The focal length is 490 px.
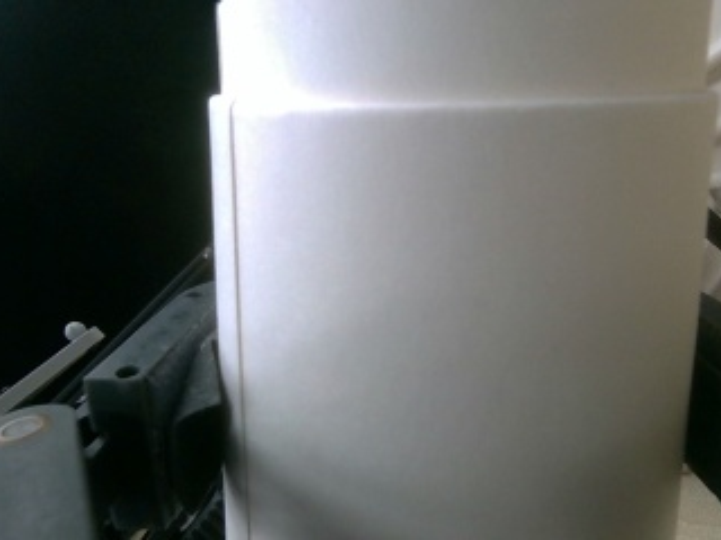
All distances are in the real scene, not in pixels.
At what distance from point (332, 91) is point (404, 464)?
1.76 inches

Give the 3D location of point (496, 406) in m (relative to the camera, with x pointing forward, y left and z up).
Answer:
(0.058, -0.016, -0.016)

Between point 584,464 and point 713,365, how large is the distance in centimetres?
2.7

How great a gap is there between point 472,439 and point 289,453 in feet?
0.08

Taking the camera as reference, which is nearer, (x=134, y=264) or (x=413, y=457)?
(x=413, y=457)

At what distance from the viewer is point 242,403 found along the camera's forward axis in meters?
0.07

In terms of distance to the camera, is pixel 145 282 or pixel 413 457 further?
pixel 145 282

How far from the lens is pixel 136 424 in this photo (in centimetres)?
6.3

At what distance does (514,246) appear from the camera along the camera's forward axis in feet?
0.18

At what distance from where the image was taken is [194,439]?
0.218ft

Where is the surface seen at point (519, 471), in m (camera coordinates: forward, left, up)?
(0.060, -0.020, -0.025)

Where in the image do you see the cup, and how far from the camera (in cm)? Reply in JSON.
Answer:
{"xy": [456, 280], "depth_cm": 5.5}

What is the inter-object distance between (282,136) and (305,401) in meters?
0.03

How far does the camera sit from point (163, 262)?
1283mm

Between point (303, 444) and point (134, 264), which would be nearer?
point (303, 444)

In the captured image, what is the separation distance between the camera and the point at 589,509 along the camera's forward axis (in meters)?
0.06

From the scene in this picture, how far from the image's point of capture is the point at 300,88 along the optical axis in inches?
2.17

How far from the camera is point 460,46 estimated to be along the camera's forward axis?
51mm
